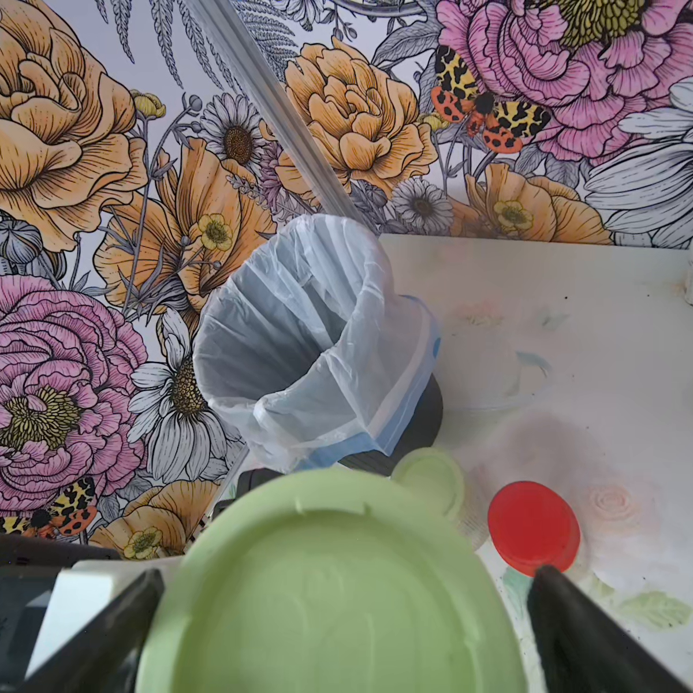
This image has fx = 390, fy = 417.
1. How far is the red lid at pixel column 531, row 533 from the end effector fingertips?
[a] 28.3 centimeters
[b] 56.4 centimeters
a
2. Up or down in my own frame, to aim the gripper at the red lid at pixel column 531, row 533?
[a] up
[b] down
b
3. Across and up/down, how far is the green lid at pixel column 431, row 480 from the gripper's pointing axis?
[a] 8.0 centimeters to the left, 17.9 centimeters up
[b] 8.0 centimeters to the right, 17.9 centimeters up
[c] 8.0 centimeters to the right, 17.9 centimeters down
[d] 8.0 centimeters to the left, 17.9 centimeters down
c
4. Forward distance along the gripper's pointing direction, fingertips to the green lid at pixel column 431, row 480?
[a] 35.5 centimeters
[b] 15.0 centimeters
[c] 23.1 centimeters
c
